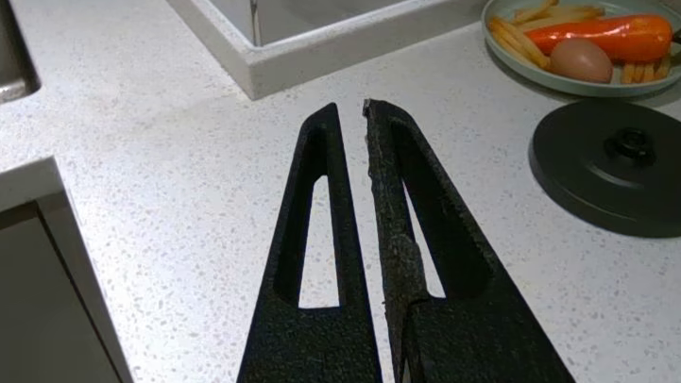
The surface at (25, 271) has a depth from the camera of 0.553 m.
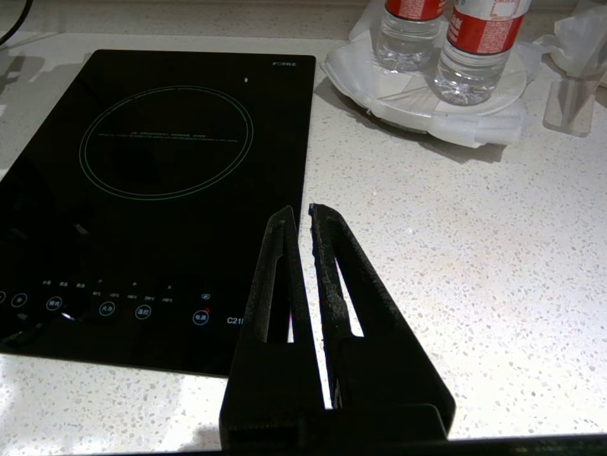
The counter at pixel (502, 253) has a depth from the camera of 0.360 m.
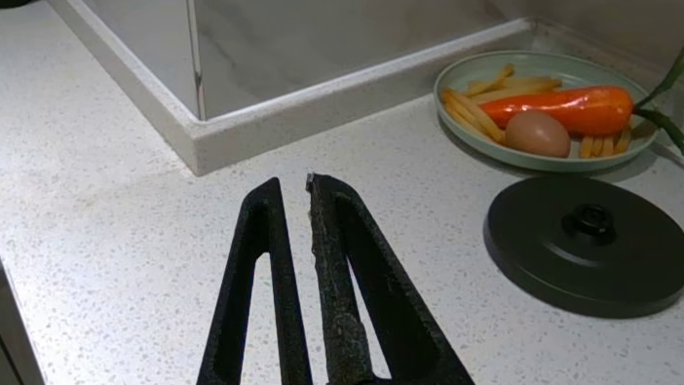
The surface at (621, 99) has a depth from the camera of 0.569 m.
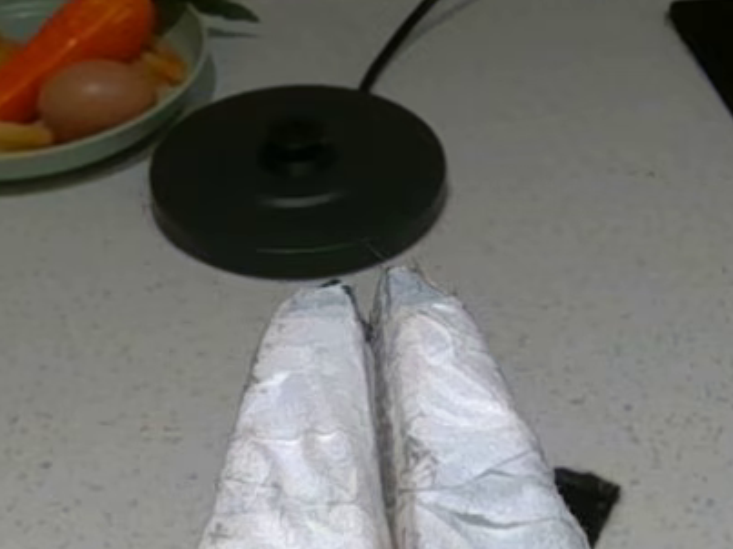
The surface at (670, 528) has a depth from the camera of 0.414 m.
